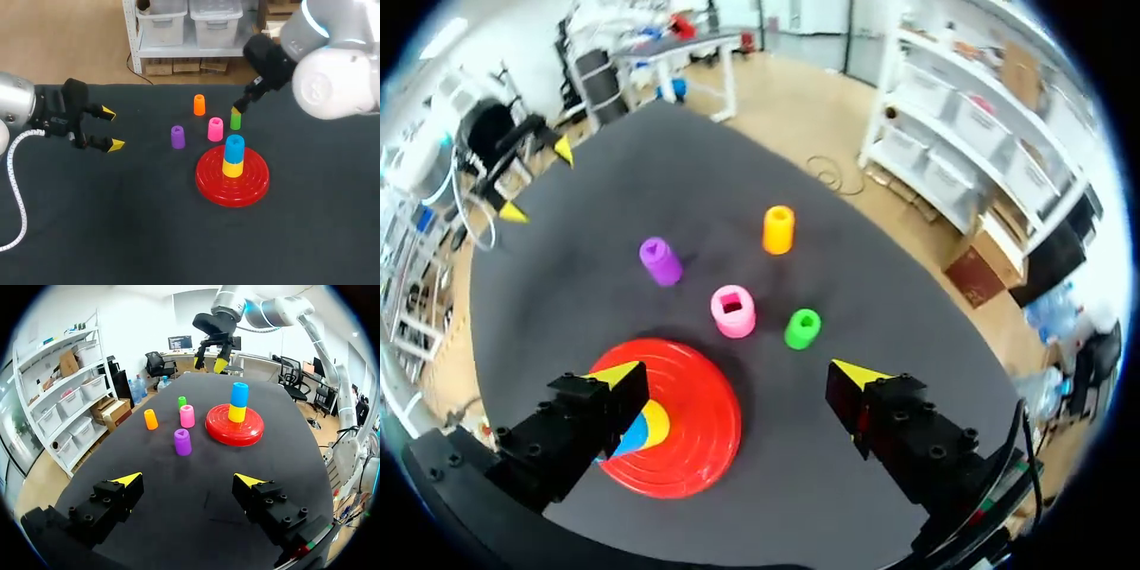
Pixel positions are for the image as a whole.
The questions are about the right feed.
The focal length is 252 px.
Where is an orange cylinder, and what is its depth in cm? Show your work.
Location: (778, 230)
Edge pixels: (762, 230), (794, 230)
Size in the image = 794 - 762 = 32 px
Physical size ≈ 3.3 cm
Depth = focal length * physical size / size in the image = 252 * 3.3 / 32 = 26.0 cm
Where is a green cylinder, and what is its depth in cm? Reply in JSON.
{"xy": [802, 329], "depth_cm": 20.8}
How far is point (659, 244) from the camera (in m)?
0.25
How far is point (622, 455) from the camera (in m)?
0.17
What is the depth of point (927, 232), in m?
1.21
